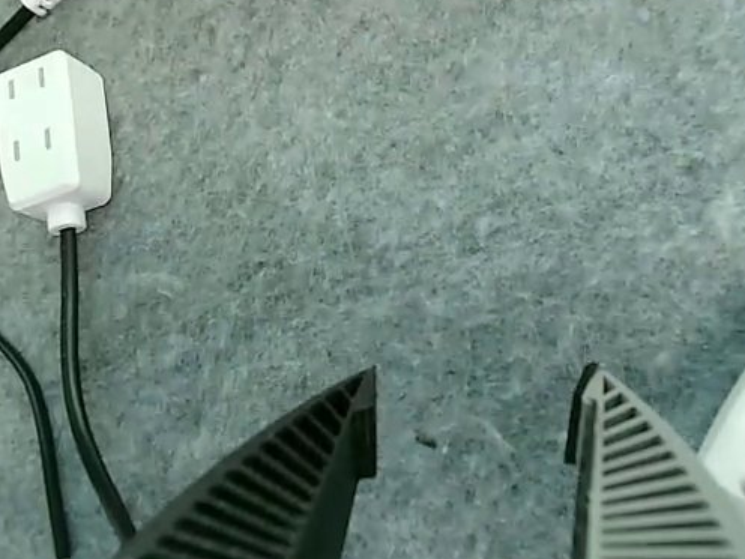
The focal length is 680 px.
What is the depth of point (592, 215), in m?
0.179
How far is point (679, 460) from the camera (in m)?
0.098
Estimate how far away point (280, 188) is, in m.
0.206
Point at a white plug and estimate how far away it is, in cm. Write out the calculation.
Position in the image: (54, 155)
Opposite edges: (43, 57), (64, 227)
Size in pixels = √((64 - 43)² + (227 - 57)²) = 171 px
True size ≈ 5.4 cm
Distance from the camera = focal length × true size / size in pixels = 680 × 5.4 / 171 = 21.5 cm
